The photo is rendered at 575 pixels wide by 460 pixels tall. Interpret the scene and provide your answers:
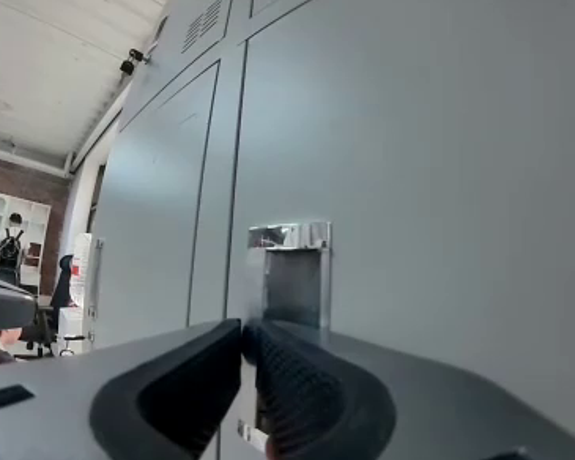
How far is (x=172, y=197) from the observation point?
16.0cm

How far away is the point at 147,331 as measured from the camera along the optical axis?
15.4 cm

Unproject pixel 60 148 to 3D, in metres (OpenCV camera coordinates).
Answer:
(-3.432, -1.155, 2.512)

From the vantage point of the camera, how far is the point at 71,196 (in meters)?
2.680

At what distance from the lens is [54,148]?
97.39 inches

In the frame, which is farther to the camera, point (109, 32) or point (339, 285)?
point (109, 32)

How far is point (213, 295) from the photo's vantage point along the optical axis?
0.121 metres

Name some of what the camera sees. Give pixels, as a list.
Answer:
- door (508,183)

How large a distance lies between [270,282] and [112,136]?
2.983 metres

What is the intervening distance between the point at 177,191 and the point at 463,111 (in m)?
0.168

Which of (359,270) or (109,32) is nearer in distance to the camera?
(359,270)

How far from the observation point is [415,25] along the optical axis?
3.03 inches

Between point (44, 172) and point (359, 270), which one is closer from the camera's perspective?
point (359, 270)

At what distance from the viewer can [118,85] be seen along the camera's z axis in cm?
167.7

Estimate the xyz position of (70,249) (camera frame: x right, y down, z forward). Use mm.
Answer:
(-2809, 348, 2375)

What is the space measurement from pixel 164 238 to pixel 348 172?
0.440 feet

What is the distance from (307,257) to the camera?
0.106 m

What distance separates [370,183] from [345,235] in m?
0.021
